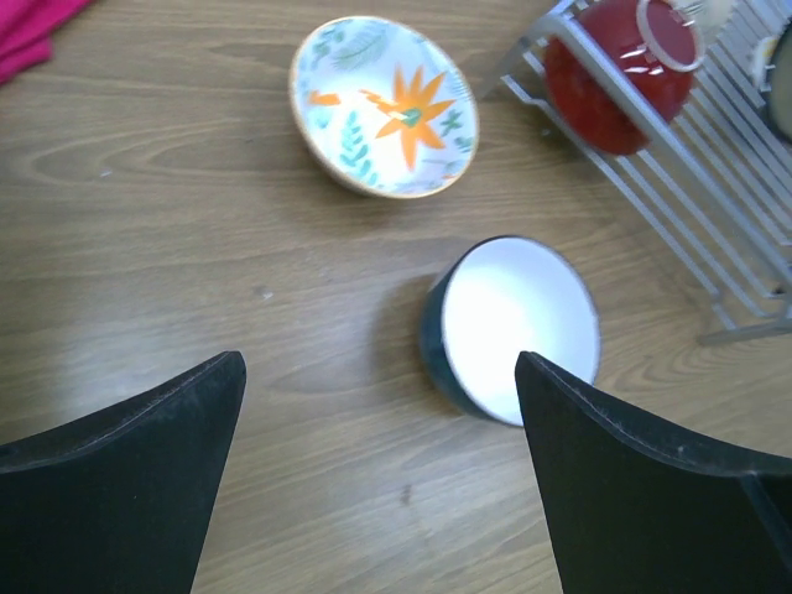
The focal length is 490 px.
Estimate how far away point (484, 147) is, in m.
0.383
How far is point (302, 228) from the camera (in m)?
0.310
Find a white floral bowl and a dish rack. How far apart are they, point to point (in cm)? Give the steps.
White floral bowl: at (384, 105), depth ≈ 33.7 cm
Dish rack: at (686, 170), depth ≈ 32.8 cm
Difference across the image ≈ 21.2 cm
Depth difference = 33.7 - 32.8 = 0.9 cm
Total distance = √(difference across the image² + depth difference²) = √(21.2² + 0.9²) = 21.2 cm
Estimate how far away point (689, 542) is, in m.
0.062
